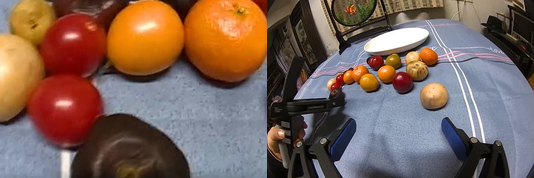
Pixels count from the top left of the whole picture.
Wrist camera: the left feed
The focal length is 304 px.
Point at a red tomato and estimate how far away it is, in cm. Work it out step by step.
Pixel: (65, 108)
Edges: (43, 137), (84, 78)
Span in pixels = √((84 − 43)² + (137 − 78)²) = 72 px
Physical span ≈ 2.9 cm
Depth = focal length × physical span / span in pixels = 304 × 2.9 / 72 = 12.2 cm
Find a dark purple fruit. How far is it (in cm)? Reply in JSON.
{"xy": [130, 174], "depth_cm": 10.5}
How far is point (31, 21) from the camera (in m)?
0.141
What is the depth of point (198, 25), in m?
0.135
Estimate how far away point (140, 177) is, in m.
0.105
